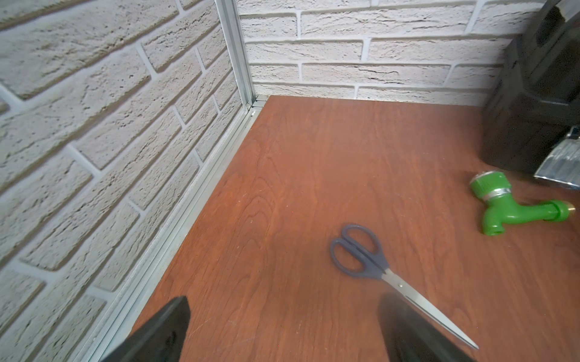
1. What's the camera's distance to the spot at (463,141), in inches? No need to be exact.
That's 15 in.
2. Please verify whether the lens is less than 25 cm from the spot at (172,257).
No.
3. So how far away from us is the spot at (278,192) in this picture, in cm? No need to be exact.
Roughly 35 cm from the viewpoint.
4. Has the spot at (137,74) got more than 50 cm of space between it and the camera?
No.
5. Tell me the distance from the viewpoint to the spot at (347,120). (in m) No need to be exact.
Somewhere near 0.45 m.
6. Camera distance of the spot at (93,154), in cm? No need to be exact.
I'd say 26 cm.
